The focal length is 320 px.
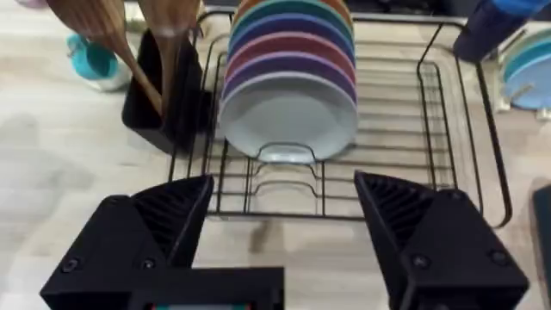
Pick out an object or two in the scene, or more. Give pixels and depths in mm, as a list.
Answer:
- rack (448, 155): 484 mm

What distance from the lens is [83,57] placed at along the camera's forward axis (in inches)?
17.14

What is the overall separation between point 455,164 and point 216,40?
440mm

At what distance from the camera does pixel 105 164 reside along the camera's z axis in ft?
1.550

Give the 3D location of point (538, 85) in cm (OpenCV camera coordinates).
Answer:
(38.5, -9.6, 46.7)

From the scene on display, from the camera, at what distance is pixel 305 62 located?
34.1 cm

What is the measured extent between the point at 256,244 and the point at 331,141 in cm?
17.7

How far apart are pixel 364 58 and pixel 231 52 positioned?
25.7 cm

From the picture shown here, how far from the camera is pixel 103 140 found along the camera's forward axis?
486 mm

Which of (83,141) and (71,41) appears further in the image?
(83,141)

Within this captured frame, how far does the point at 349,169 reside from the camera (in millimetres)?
473

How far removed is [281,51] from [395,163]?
253 mm

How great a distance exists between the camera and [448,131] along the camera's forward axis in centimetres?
48.6

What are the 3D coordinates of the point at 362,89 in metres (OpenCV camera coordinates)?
(0.138, -0.102, 0.524)

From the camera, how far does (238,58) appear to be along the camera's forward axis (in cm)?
37.5

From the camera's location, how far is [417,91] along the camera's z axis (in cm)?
52.5

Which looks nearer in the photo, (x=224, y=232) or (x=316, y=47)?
(x=316, y=47)

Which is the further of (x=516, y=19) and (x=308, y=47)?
(x=516, y=19)
